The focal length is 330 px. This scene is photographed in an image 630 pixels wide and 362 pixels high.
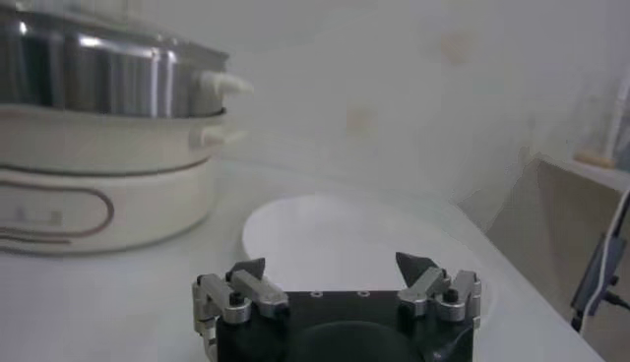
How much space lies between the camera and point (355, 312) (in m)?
0.15

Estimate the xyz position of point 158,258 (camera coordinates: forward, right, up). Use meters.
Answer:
(0.356, -0.175, -0.078)

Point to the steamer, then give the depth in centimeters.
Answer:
(99, 196), 31.3 centimeters

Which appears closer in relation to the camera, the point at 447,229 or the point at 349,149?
the point at 447,229

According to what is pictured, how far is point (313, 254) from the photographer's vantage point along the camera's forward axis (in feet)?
1.36

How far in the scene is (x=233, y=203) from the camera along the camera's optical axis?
0.53 metres

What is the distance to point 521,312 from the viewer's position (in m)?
0.39

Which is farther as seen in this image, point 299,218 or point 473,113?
point 473,113

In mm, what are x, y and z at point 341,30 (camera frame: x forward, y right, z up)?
(661, 48, 319)

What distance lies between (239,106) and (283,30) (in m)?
0.18

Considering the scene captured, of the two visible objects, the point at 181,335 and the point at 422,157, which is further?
the point at 422,157

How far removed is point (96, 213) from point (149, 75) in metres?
0.14

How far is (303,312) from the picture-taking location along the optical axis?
15.0 cm

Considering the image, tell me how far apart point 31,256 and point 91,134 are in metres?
0.14

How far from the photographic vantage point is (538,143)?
708 mm

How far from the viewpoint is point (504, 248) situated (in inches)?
30.89

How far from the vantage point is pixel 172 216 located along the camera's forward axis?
14.83 inches
